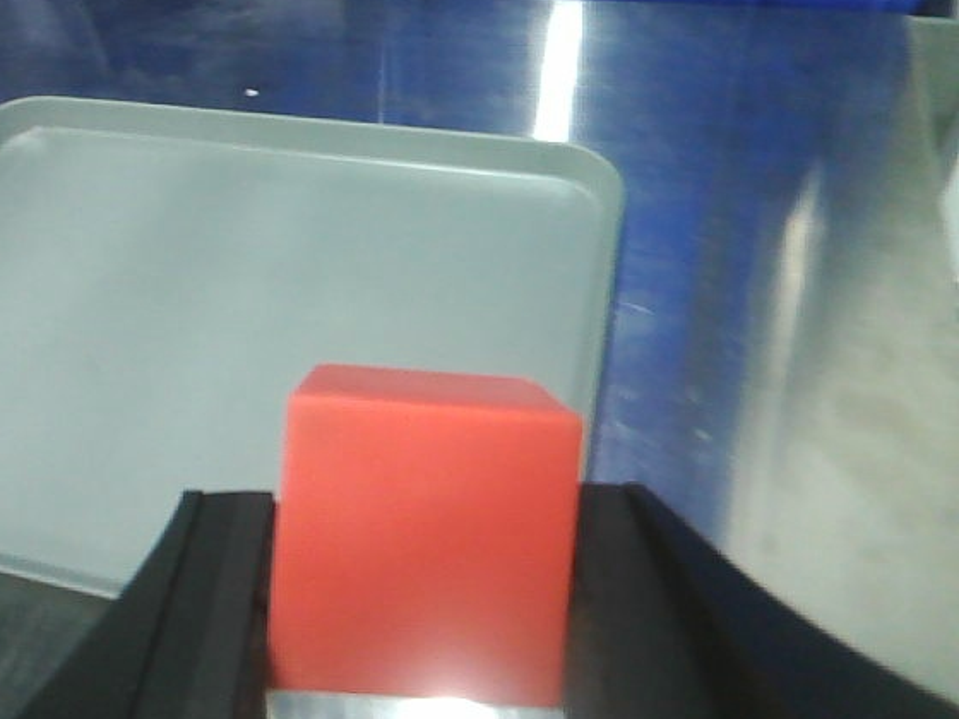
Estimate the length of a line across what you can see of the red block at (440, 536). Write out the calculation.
Physical size ≈ 3.3 cm
Endpoints: (277, 524), (573, 546)
Size in pixels = √((573 − 277)² + (546 − 524)²) = 297 px
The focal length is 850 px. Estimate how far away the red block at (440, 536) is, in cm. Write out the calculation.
Distance = focal length × physical size ÷ size in pixels = 850 × 3.3 ÷ 297 = 9.4 cm
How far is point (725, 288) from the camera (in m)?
0.350
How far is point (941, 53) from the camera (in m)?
0.472
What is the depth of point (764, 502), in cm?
29.2
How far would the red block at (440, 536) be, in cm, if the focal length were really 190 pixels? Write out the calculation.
Distance = focal length × physical size ÷ size in pixels = 190 × 3.3 ÷ 297 = 2.1 cm
